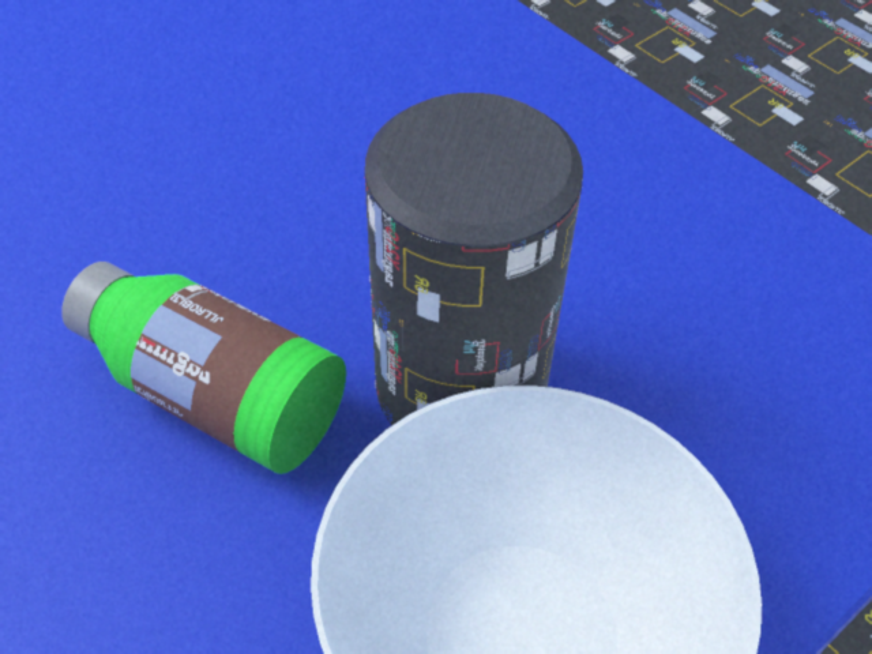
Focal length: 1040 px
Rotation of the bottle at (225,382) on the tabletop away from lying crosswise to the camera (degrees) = 31
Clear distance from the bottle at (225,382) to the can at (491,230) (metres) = 0.011
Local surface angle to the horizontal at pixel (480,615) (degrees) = 0
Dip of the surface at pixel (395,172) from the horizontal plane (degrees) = 0
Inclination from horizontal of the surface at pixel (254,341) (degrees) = 8
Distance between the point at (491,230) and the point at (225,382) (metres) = 0.116
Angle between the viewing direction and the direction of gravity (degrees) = 38
